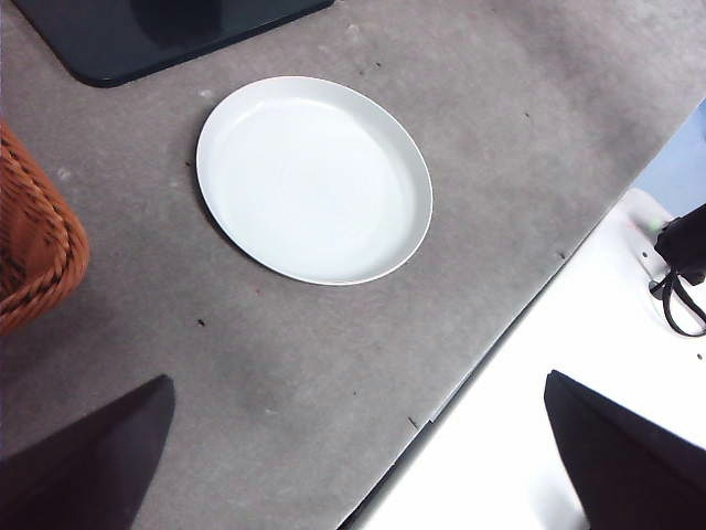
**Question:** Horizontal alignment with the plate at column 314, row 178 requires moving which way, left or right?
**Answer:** Left!

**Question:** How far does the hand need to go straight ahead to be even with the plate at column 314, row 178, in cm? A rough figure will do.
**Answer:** 29 cm forward.

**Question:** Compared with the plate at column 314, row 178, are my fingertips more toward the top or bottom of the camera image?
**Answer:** Bottom.

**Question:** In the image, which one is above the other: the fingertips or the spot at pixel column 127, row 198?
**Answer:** The spot at pixel column 127, row 198.

